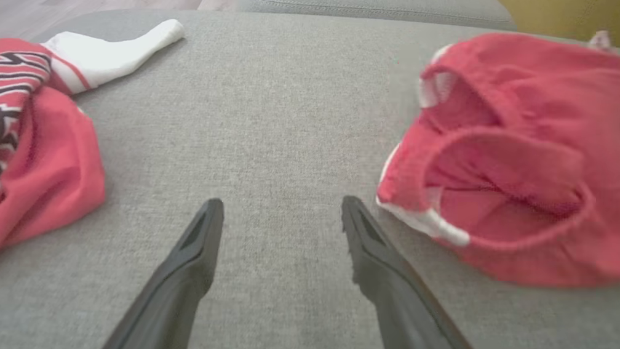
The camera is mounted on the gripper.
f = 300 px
The garment at (534, 148) is at a depth of 13.8 cm.
The point at (315, 152) is at a depth of 18.9 cm.
The point at (177, 296) is at a depth of 6.6 cm.
The point at (450, 232) is at a depth of 13.3 cm.
